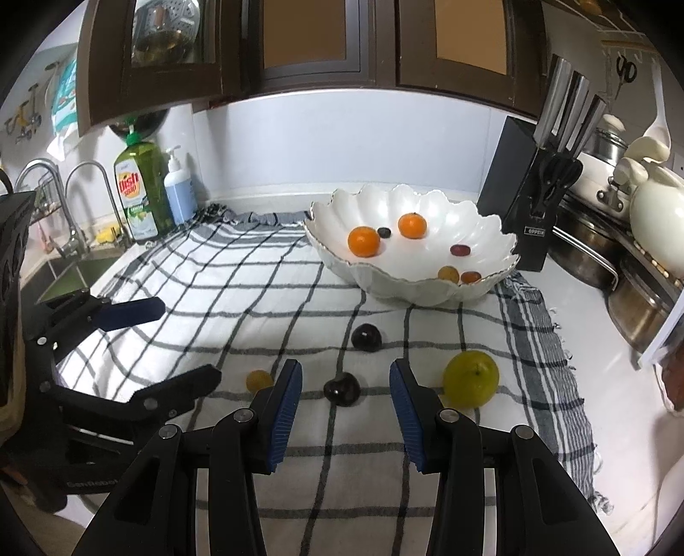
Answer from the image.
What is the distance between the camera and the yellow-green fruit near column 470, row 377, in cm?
17.6 centimetres
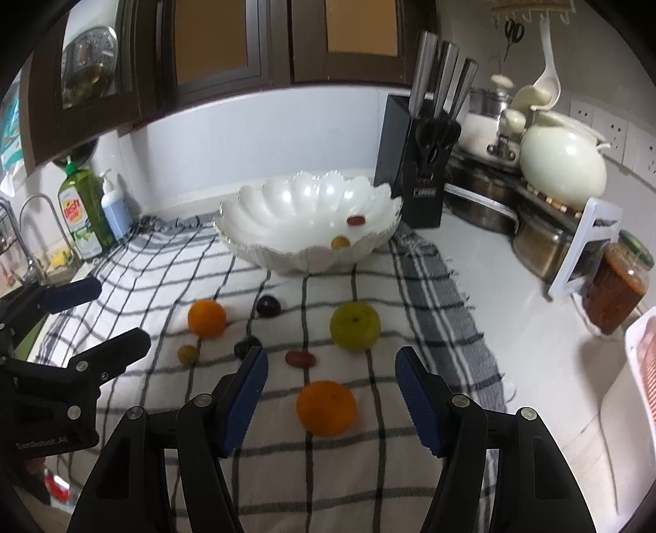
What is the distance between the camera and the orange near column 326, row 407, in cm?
16.7 centimetres
